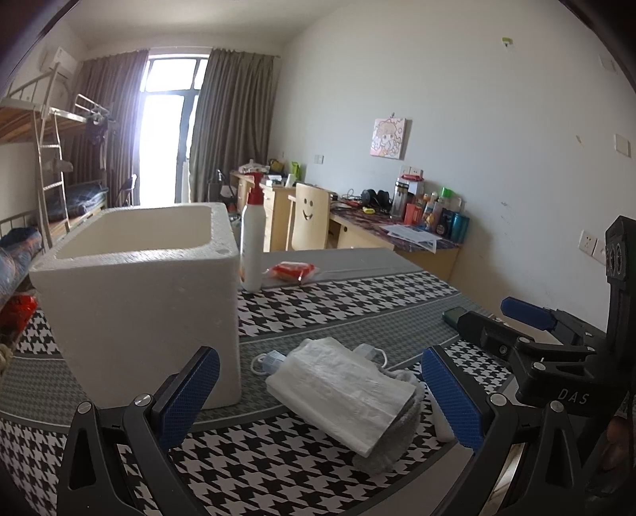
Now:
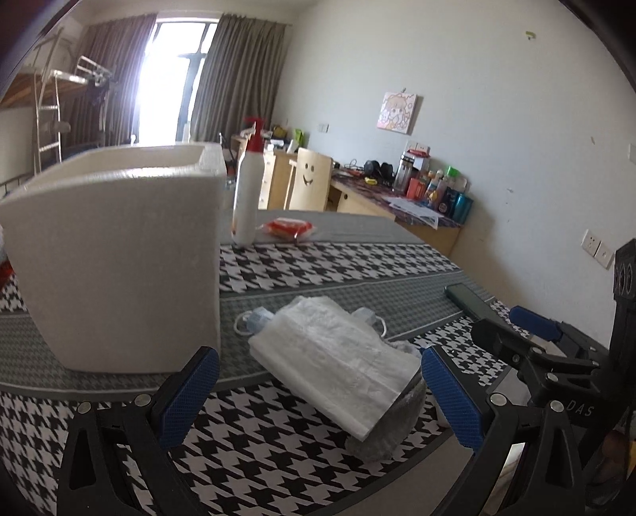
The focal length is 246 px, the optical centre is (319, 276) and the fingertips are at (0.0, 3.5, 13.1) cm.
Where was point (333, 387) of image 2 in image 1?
[339, 415]
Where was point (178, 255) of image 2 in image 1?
[204, 319]
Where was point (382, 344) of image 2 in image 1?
[380, 376]
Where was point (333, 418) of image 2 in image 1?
[341, 440]
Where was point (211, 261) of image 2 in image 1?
[232, 321]
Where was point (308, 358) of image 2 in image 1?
[316, 392]
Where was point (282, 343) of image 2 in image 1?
[294, 381]
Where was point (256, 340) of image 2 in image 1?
[271, 380]
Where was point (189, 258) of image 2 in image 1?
[212, 320]
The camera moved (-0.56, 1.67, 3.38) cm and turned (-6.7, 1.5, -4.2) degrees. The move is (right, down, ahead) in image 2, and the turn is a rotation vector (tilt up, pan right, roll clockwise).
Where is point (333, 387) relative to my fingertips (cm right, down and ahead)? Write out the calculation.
Match in image 1: (339, 415)
Lens distortion: noticeable, but triangulation still works here
With the camera's turn undone = (339, 415) rotated by (6.7, -1.5, 4.2) degrees = (323, 380)
Disparity in x = 323 - 333 = -10 px
Pixels from centre = 323 - 319 = 4 px
Depth = (focal length · move right - pixels from centre · move ahead) / disparity = (246 · (-0.56) - 4 · 3.38) / (-10) = (-137.76 - 13.52) / (-10) = -151.28 / (-10) = 15.1 cm
Right of the camera ≈ 0.9 cm
Down from the camera ≈ 7.5 cm
From the fingertips = (right, down, depth) - fingertips = (0.9, 7.5, 15.1) - (0.0, 3.5, 13.1) = (0.9, 4.0, 2.0) cm
Is that point where the fingertips would close? no
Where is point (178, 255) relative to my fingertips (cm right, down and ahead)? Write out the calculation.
Match in image 1: (204, 319)
Lens distortion: too large to triangulate
Estimated depth ≈ 11.7 cm
Right of the camera ≈ -7.7 cm
Down from the camera ≈ -1.1 cm
From the fingertips = (right, down, depth) - fingertips = (-7.7, -1.1, 11.7) - (0.0, 3.5, 13.1) = (-7.7, -4.6, -1.4) cm
Is that point where the fingertips would close? no
